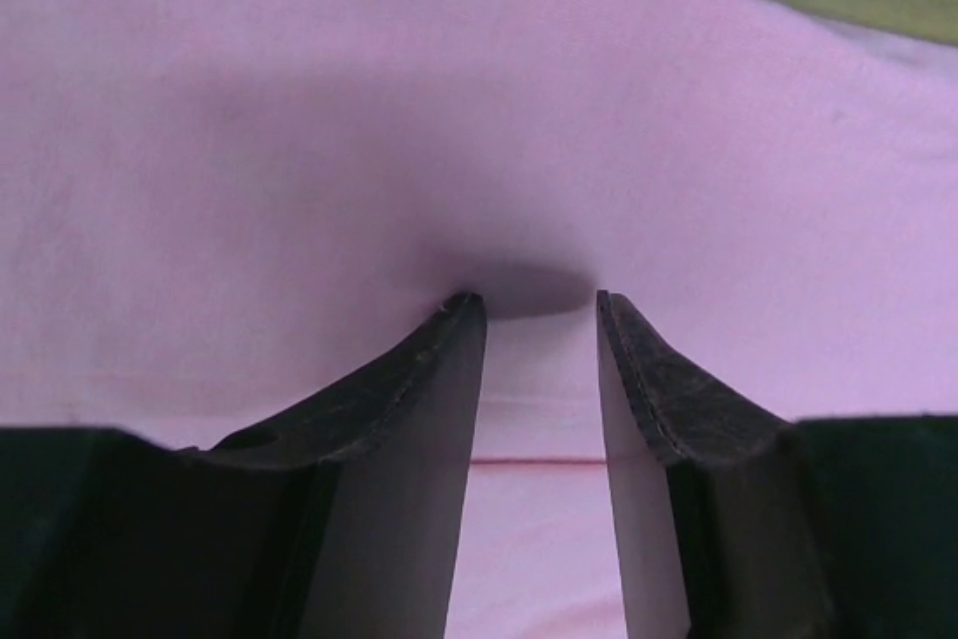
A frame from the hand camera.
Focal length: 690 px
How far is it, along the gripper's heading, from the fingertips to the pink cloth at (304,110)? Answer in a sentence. The forward distance from the fingertips along the tool axis to the pink cloth at (304,110) is 1.3 centimetres.
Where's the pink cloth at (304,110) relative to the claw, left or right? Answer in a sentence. The side of the gripper that the pink cloth at (304,110) is on is the left.
